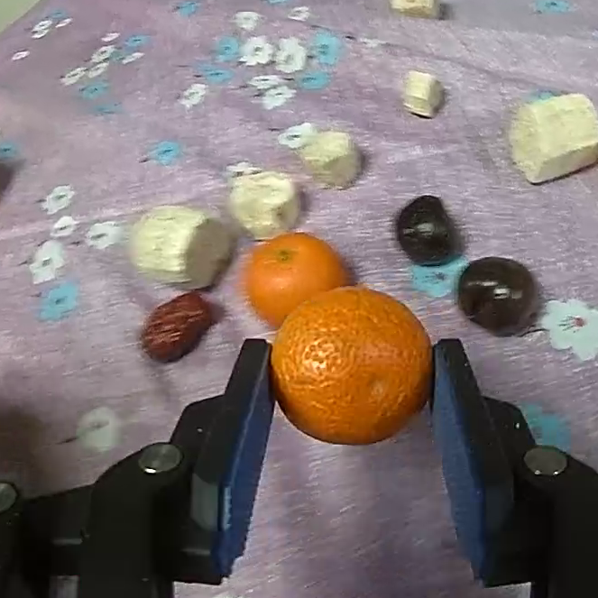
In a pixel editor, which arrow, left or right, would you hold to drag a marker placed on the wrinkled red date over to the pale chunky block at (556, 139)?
right

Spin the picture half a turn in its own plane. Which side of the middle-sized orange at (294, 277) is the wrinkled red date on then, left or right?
right

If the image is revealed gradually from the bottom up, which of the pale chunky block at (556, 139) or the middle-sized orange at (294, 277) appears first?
the middle-sized orange

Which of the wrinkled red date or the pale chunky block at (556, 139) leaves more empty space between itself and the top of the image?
the wrinkled red date

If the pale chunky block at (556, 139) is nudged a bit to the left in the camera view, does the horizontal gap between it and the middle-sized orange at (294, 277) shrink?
yes

